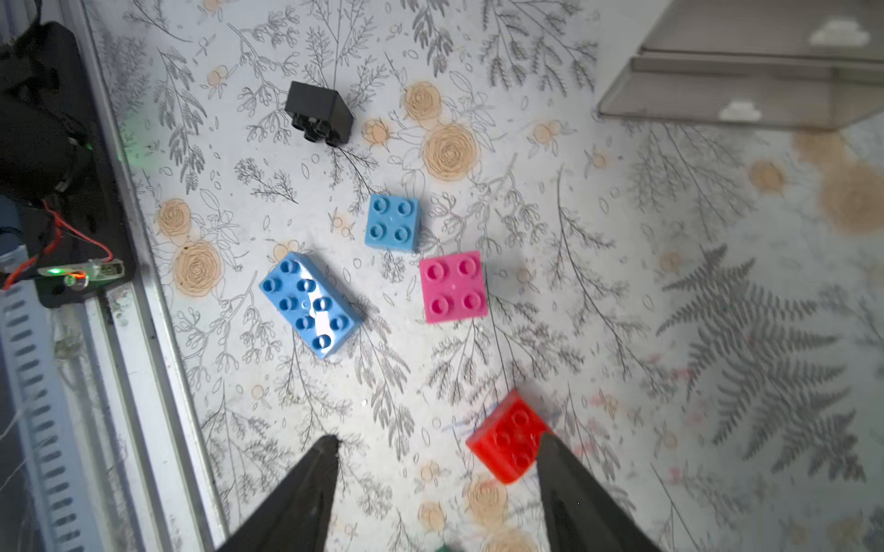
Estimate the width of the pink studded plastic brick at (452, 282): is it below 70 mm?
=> yes
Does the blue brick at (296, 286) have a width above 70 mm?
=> no
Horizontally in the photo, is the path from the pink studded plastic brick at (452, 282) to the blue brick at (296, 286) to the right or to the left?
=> left
